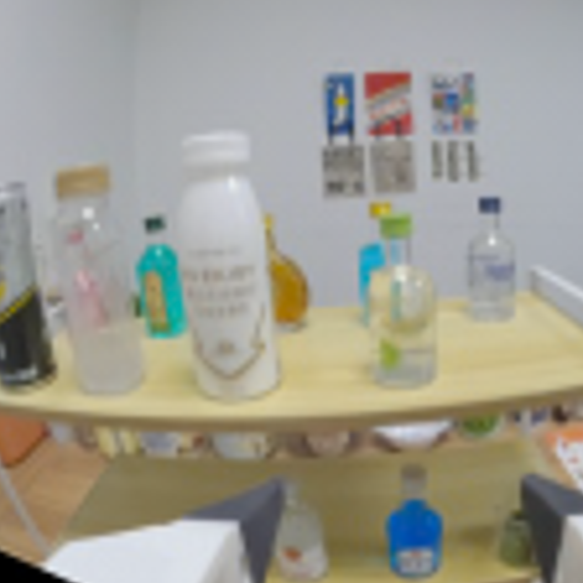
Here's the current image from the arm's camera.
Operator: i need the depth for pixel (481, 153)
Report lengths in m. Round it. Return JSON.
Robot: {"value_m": 1.9}
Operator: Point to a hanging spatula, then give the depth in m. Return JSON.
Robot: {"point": null, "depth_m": null}
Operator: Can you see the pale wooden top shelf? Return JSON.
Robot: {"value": true}
